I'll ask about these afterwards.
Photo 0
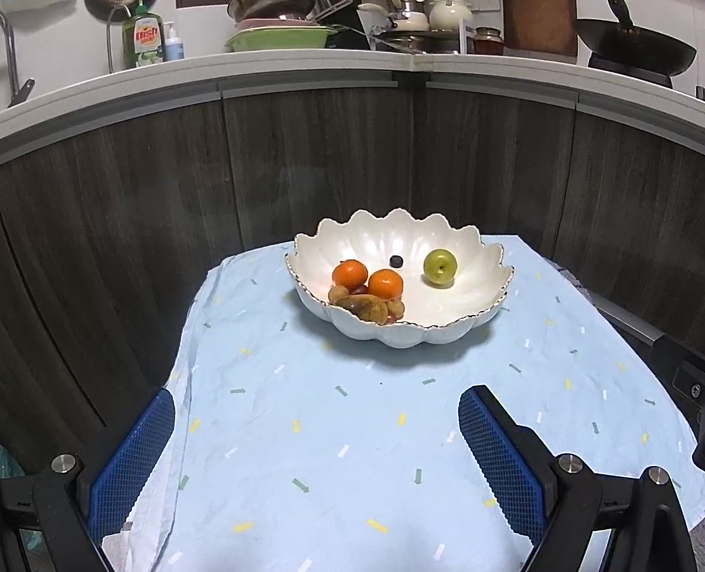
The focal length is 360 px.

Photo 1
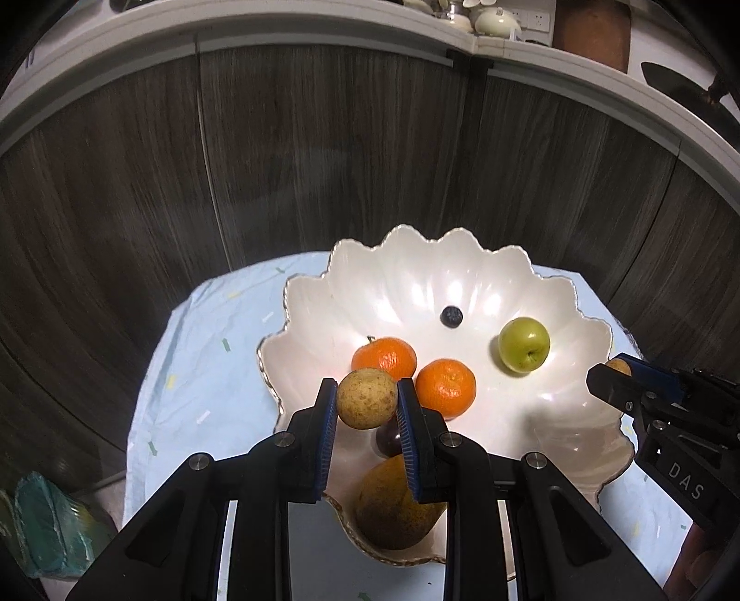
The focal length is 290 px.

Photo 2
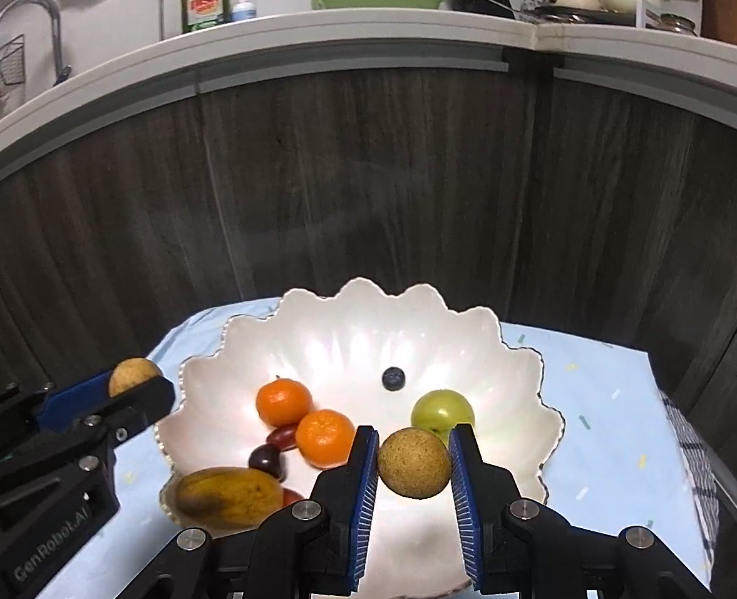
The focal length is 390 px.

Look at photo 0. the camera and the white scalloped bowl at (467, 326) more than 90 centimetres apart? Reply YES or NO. NO
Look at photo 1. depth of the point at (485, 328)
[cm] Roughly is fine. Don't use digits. Twenty-six centimetres
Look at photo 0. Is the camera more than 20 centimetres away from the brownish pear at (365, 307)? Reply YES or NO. YES
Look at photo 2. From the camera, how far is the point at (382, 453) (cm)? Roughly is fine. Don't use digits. Ten centimetres
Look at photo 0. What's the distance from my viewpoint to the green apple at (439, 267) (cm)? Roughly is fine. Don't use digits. Forty-seven centimetres
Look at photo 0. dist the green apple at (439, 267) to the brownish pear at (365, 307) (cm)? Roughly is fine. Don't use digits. Sixteen centimetres
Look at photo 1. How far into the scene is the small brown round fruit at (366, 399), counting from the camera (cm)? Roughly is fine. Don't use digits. Ten centimetres
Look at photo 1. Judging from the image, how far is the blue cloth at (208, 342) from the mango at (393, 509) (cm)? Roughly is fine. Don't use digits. Twenty-one centimetres
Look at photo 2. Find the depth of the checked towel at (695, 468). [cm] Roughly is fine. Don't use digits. Twenty-two centimetres
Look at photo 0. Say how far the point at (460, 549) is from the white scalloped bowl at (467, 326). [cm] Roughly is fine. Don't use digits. Twenty-one centimetres
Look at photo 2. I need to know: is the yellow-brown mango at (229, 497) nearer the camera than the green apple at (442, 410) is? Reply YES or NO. YES
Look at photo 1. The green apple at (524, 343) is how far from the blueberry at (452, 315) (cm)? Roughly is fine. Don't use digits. Eight centimetres
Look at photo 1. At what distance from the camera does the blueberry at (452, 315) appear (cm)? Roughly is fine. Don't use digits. Twenty-six centimetres
